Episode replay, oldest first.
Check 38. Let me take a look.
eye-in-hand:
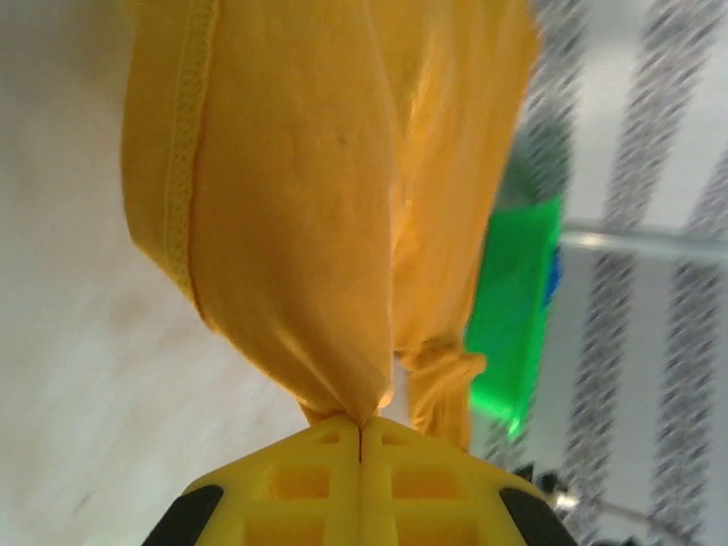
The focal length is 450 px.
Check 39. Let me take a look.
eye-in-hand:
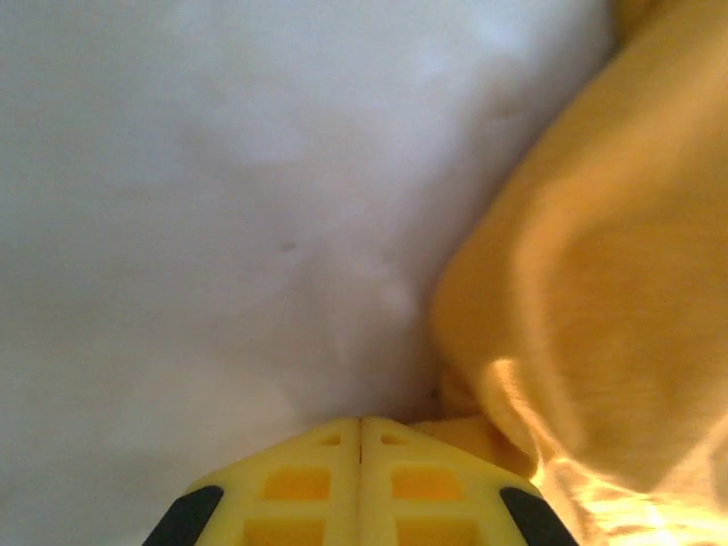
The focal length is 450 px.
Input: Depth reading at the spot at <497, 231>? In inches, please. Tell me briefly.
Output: Close to 3.5 in.
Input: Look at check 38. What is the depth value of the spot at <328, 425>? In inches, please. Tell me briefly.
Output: Around 3.4 in.
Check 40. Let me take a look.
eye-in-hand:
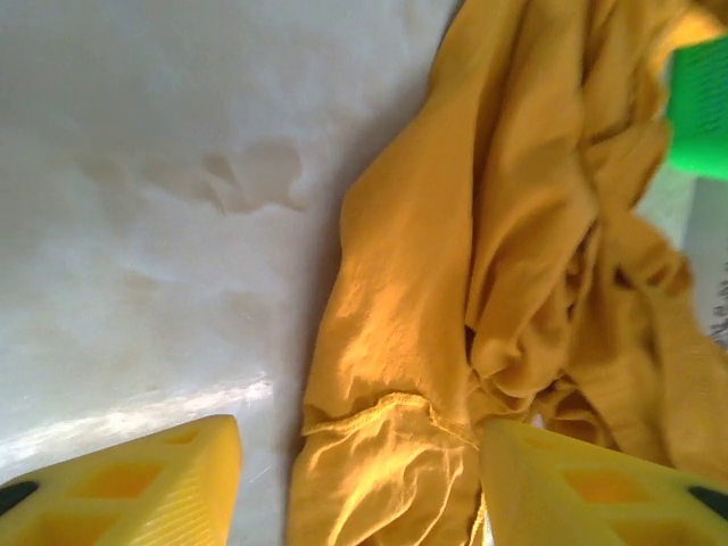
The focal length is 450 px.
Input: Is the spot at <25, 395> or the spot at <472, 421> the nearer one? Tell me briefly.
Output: The spot at <25, 395>, by the look of it.
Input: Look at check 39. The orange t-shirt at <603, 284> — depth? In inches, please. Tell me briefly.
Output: I'd say 3.5 in.
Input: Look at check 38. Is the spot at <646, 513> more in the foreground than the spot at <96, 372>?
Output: no
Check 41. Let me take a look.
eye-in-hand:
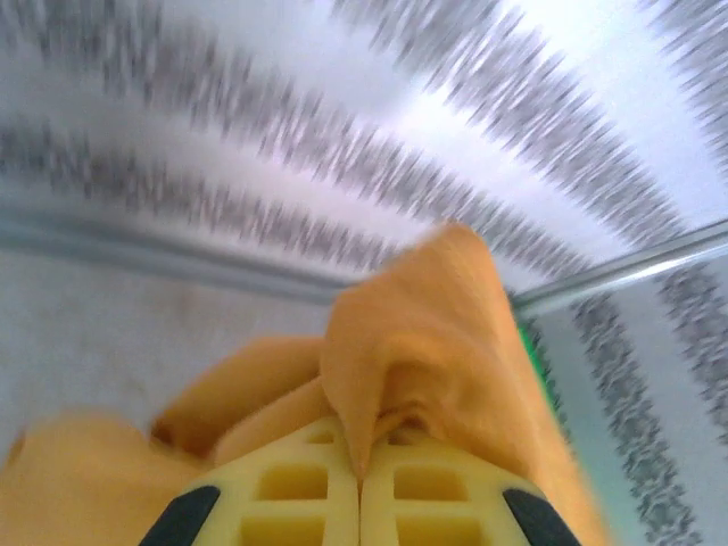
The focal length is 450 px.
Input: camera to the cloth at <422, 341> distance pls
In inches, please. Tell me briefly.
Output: It's roughly 3.4 in from the lens.
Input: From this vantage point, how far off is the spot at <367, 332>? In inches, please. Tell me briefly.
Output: It's roughly 3.5 in from the lens.
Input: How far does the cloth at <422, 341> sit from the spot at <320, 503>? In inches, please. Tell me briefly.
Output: The distance is about 1.4 in.
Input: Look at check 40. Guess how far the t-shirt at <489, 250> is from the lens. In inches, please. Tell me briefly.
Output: It's about 8.7 in away.
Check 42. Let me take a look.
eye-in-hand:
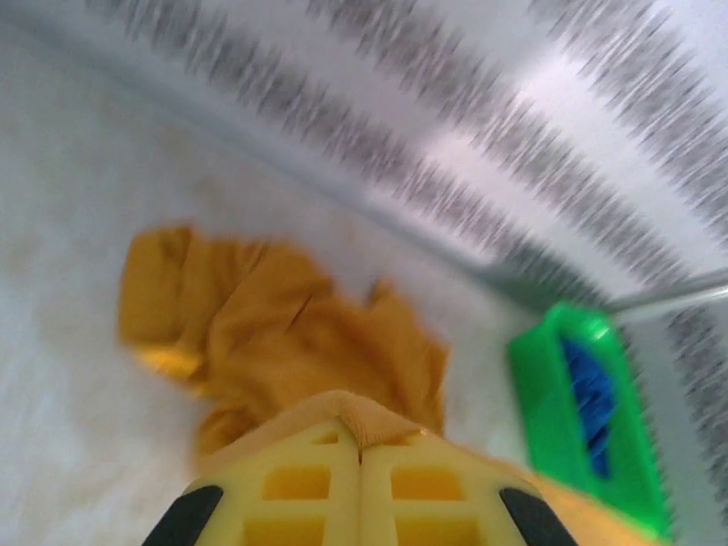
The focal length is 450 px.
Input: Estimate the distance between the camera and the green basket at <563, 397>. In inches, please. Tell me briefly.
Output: About 24.6 in.
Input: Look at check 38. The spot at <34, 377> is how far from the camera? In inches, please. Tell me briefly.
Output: 5.2 in from the camera.
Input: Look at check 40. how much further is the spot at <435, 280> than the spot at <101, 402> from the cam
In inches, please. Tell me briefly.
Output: Estimated 2.9 in.
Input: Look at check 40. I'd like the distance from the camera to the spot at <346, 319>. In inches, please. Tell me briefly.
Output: 7.2 in from the camera.
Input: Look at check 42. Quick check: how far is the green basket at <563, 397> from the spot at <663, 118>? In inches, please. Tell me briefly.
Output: They're about 14.7 in apart.
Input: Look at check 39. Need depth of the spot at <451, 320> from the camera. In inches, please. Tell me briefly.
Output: About 3.8 in from the camera.
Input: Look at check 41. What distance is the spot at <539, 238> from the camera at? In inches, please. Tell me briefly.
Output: Close to 24.2 in.
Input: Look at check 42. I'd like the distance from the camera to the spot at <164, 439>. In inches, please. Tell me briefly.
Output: Somewhere near 14.3 in.
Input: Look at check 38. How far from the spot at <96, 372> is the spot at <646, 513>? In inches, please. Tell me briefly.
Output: They're about 33.9 in apart.
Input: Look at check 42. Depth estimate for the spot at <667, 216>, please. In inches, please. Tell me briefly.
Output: About 25.1 in from the camera.
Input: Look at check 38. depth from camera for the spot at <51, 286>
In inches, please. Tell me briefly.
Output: About 5.2 in.
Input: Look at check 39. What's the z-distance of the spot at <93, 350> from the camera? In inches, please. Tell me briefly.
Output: Maybe 2.8 in.
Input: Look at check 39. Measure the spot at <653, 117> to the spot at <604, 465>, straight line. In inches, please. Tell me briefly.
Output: Somewhere around 2.6 in.
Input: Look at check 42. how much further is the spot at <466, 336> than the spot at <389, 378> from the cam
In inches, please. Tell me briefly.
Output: About 6.8 in further away.
